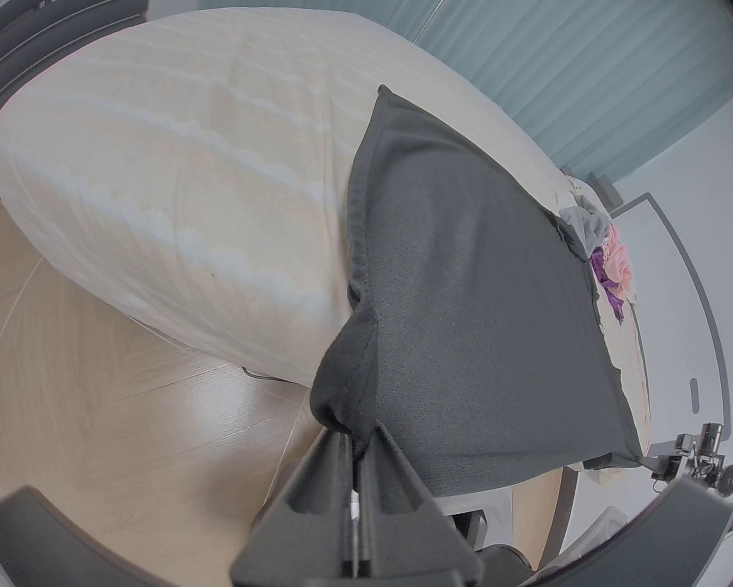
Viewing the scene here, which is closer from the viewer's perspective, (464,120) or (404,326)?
(404,326)

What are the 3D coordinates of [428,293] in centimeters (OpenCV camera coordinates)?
(4.4, 0.0, 16.5)

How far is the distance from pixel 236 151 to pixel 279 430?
1.627ft

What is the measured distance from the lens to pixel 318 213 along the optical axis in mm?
154

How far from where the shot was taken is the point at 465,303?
0.587 ft

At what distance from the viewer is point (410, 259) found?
0.556 ft

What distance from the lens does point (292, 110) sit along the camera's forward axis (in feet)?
0.600

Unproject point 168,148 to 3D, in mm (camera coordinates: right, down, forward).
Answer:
(-135, -102, 115)

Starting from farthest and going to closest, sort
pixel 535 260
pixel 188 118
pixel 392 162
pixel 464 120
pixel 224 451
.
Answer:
1. pixel 464 120
2. pixel 224 451
3. pixel 535 260
4. pixel 392 162
5. pixel 188 118

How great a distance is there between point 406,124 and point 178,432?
2.109ft

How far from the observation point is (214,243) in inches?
4.76

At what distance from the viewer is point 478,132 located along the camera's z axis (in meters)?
0.428

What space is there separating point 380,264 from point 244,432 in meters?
0.464

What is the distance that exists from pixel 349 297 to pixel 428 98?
465 mm

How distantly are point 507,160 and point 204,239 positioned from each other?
59.2cm

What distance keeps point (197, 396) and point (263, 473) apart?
0.207 m

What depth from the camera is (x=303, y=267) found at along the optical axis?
13.8 cm

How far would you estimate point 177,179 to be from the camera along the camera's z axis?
11.4cm

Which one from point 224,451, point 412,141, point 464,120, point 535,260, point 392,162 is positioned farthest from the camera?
point 464,120

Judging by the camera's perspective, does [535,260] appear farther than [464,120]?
No

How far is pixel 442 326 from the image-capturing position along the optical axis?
0.527ft

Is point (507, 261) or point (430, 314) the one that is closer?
point (430, 314)

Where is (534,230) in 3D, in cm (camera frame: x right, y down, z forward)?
(26.7, -10.2, 32.3)
